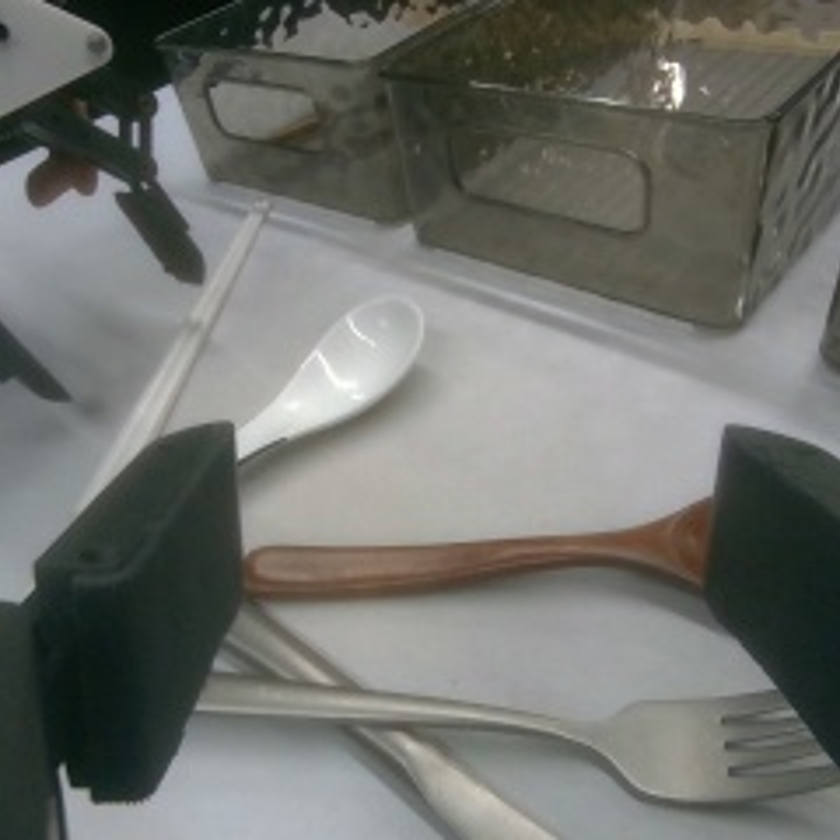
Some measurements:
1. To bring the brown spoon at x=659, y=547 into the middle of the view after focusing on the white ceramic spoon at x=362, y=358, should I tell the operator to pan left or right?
Right
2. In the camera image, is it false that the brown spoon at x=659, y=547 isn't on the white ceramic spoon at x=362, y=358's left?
No
